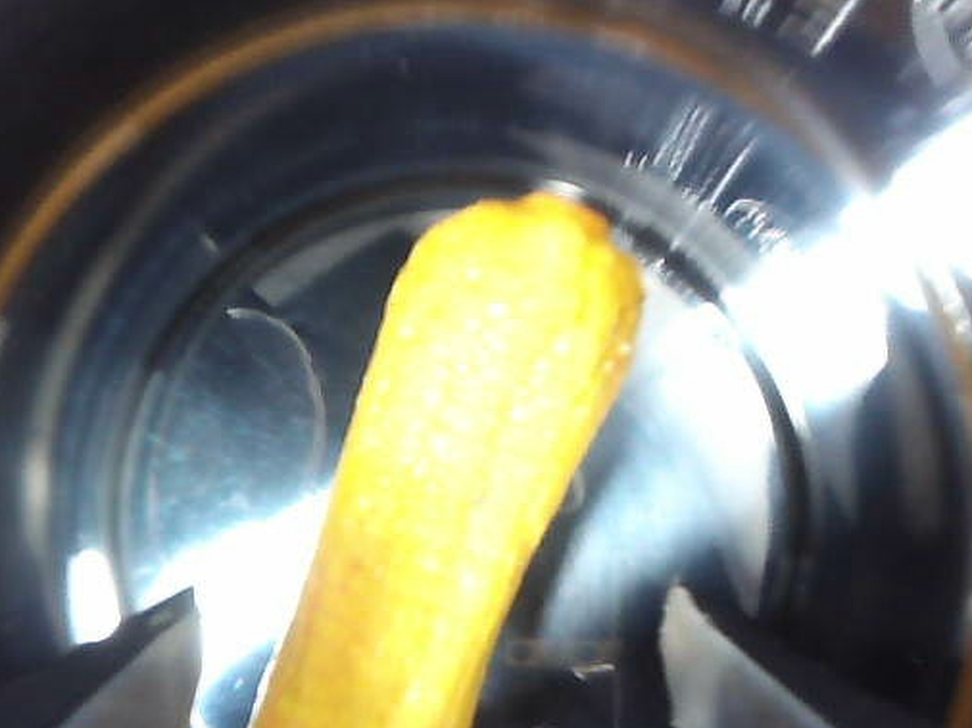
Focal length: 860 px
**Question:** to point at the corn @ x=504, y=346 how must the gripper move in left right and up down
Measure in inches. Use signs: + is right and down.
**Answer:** 0.4, -1.6

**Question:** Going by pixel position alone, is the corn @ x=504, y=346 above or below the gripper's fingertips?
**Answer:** above

